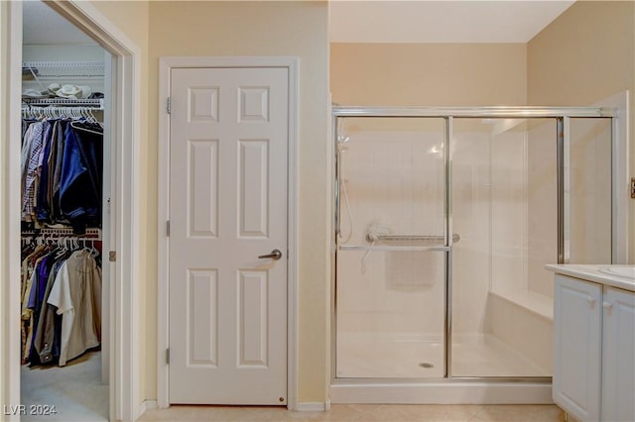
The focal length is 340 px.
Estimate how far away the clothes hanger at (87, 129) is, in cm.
246.1
